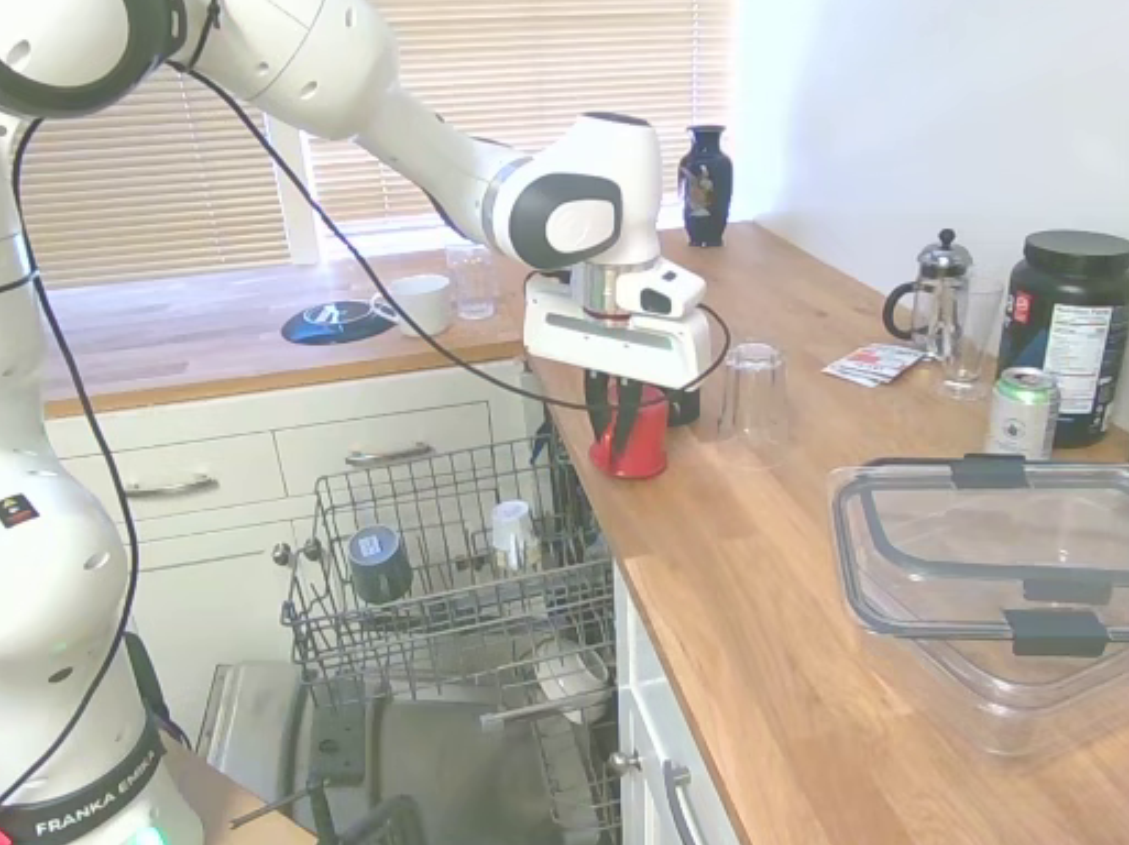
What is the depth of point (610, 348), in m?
0.860
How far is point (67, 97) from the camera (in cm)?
45.2
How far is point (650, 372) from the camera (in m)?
0.847
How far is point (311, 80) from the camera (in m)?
0.573
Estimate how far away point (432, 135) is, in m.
0.764
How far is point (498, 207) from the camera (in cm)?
72.9
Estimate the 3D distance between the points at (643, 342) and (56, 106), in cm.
52.6
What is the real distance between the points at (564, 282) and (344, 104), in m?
0.331
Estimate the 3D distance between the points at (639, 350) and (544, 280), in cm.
12.7
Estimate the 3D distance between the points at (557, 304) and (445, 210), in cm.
14.8
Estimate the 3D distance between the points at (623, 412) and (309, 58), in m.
0.468
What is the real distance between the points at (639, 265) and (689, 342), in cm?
8.6
